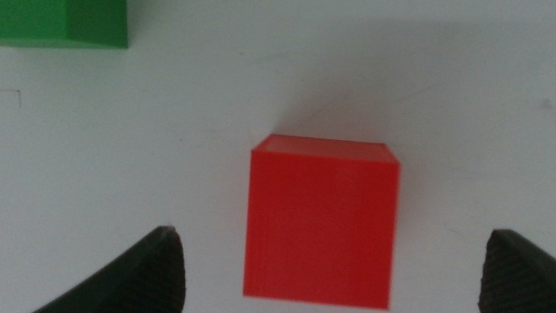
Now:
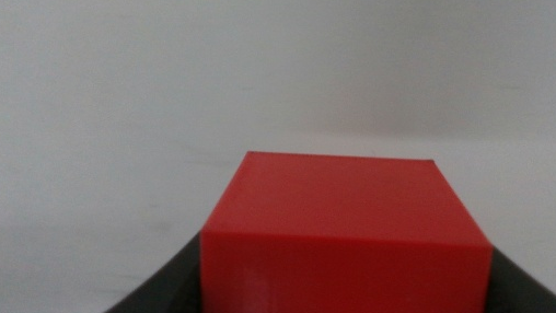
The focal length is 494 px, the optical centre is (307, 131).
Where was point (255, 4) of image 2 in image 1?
out of view
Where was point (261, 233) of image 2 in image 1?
moved
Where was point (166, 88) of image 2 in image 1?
out of view
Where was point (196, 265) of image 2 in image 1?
on the gripper
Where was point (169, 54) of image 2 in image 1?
out of view
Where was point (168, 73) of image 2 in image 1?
out of view
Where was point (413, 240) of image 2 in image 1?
moved
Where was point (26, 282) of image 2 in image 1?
out of view
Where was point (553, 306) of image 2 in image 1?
on the gripper
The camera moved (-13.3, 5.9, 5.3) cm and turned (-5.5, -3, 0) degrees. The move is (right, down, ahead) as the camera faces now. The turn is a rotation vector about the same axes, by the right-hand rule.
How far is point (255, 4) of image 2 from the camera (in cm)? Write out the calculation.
Match in image 1: out of view, so can't triangulate
Estimated depth ≈ 17.9 cm
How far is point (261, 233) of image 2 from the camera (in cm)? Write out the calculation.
Match in image 1: it moved, so can't triangulate
Estimated depth ≈ 9.6 cm
